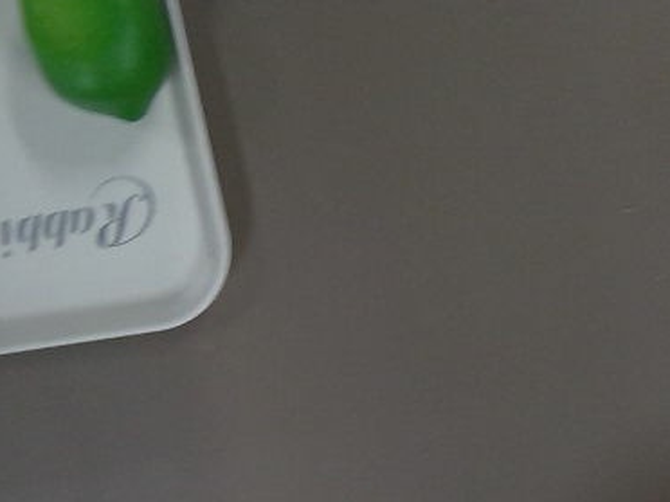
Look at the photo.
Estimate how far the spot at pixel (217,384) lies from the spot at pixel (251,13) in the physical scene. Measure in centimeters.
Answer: 15.0
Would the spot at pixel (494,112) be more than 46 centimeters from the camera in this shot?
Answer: No
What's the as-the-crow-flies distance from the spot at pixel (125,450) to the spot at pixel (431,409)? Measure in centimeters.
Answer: 13.1
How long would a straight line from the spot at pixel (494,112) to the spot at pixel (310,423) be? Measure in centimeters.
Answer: 14.6
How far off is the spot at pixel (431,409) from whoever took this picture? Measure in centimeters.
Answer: 34.3
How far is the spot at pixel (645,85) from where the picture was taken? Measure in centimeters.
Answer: 31.8
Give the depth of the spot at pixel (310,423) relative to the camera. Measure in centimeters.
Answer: 34.8
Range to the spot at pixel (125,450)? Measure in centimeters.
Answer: 35.6
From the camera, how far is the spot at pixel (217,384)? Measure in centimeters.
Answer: 34.8
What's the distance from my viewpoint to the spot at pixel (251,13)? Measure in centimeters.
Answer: 32.4
